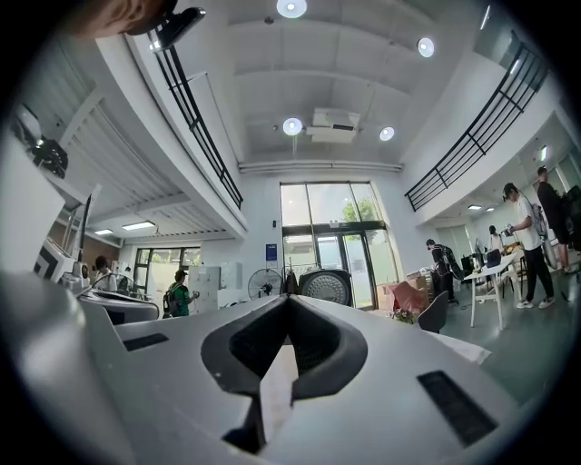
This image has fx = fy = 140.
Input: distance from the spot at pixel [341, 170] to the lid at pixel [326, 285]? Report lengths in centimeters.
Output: 498.3 centimeters.
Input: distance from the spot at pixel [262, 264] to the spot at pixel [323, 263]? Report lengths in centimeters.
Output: 168.4 centimeters.
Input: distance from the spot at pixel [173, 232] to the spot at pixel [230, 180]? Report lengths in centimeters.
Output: 249.9 centimeters.
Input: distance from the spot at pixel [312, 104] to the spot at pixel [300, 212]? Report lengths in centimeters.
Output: 333.0 centimeters.
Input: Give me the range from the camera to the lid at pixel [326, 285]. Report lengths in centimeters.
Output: 63.8 centimeters.
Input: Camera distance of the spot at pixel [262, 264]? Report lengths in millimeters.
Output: 3481 millimeters.
